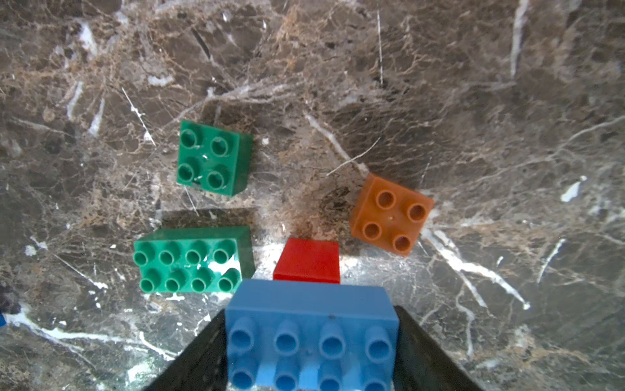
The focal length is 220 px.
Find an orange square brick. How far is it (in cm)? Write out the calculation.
Position in the image: (391, 210)
Edges: (377, 246), (402, 186)
Size in pixels = √((402 − 377)² + (246 − 186)²) = 65 px
Real size ≈ 3.1 cm
Depth = focal length × real size ÷ size in pixels = 220 × 3.1 ÷ 65 = 10.5 cm
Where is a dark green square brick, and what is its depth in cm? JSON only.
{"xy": [213, 151], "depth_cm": 10.9}
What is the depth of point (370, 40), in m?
0.114
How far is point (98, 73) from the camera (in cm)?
13.0
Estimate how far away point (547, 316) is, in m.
0.135
